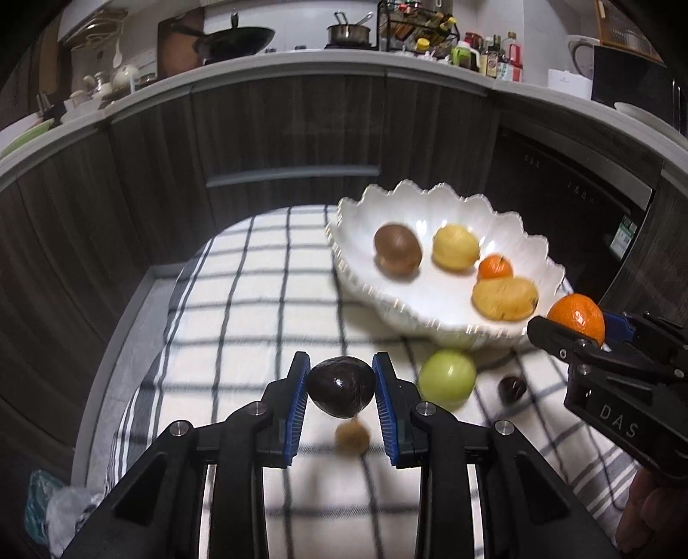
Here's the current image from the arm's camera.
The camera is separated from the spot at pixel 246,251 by 35.3 cm.
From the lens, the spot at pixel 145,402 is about 18.1 cm away.
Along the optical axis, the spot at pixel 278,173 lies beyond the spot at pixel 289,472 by 61.7 cm.
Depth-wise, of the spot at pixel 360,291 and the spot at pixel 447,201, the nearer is the spot at pixel 360,291.
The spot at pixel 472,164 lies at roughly 78.1 cm from the camera.
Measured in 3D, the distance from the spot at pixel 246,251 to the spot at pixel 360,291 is 20.5 cm.
